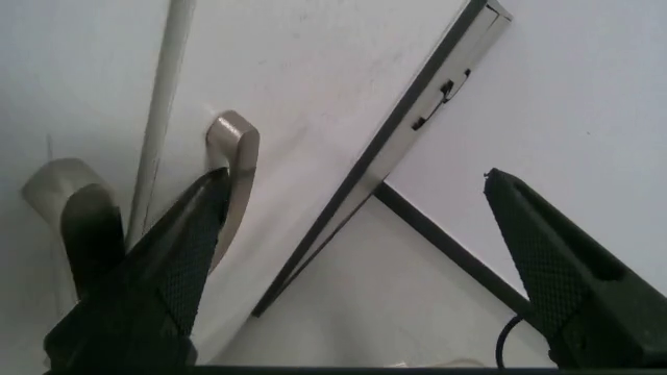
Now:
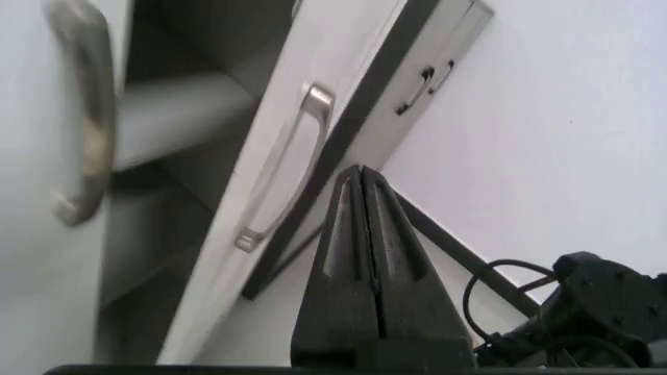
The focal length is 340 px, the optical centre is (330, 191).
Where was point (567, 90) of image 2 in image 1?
[585, 100]
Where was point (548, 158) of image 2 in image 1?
[561, 170]
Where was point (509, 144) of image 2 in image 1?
[521, 154]
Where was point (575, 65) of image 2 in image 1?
[595, 75]
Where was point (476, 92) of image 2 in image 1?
[490, 99]
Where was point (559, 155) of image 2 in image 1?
[572, 167]
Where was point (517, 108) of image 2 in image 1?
[531, 118]
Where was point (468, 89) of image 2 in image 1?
[481, 96]
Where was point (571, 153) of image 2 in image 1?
[585, 165]
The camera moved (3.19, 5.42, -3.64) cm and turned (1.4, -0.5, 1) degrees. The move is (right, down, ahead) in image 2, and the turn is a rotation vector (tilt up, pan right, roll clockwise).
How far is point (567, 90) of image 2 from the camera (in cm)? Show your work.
Same point in image 1: (585, 100)
Lens distortion: small
Without the rotation = (585, 100) rotated by (-1.4, 0.5, -1) degrees = (586, 104)
Disparity in x = 586 - 567 = 19 px
Pixels from centre = 586 - 330 = 256 px
Depth = (focal length * move right - pixels from centre * move ahead) / disparity = (340 * 3.19 - 256 * (-3.64)) / 19 = (1084.6 - (-931.84)) / 19 = 2016.44 / 19 = 106.1 cm
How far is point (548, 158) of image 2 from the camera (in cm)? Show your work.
Same point in image 1: (561, 170)
Lens distortion: small
Without the rotation = (561, 170) rotated by (-1.4, 0.5, -1) degrees = (565, 174)
Disparity in x = 565 - 548 = 17 px
Pixels from centre = 565 - 330 = 235 px
Depth = (focal length * move right - pixels from centre * move ahead) / disparity = (340 * 3.19 - 235 * (-3.64)) / 17 = (1084.6 - (-855.4)) / 17 = 1940 / 17 = 114.1 cm
